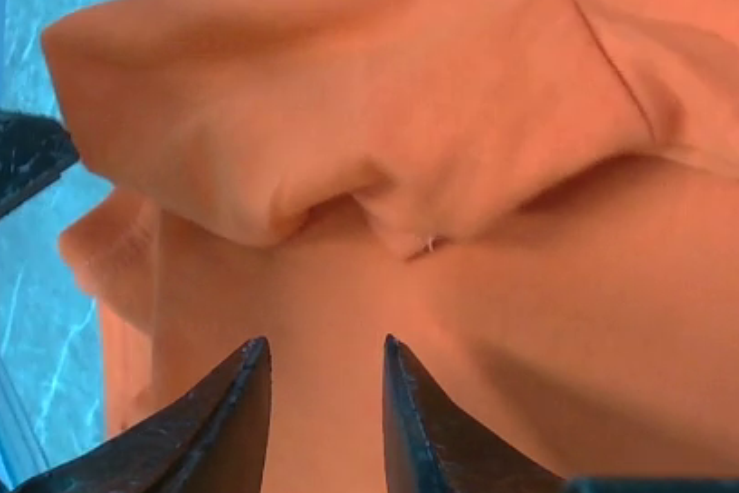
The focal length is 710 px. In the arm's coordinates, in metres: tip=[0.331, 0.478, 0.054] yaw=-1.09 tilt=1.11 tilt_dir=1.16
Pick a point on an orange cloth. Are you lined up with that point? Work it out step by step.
Orange cloth: pixel (549, 111)
Spot straight below the gripper: (437, 339)
Gap right in the image ≈ 0.042 m
Gap up in the image ≈ 0.049 m
Image right, in the arm's axes = (cos(yaw), sin(yaw)) = (cos(-1.09), sin(-1.09)) = (0.462, -0.887)
Image up, in the arm's axes = (-sin(yaw), cos(yaw)) = (0.887, 0.462)
Move = gap right * image right + gap up * image up = 0.042 * (0.462, -0.887) + 0.049 * (0.887, 0.462) = (0.063, -0.015) m
Goal = tip + move = (0.331, 0.478) + (0.063, -0.015) = (0.394, 0.463) m
Distance to move = sqrt(0.063^2 + (-0.015)^2) = 0.065 m
Lined up (within 0.02 m)? 0.065 >= 0.02, so no
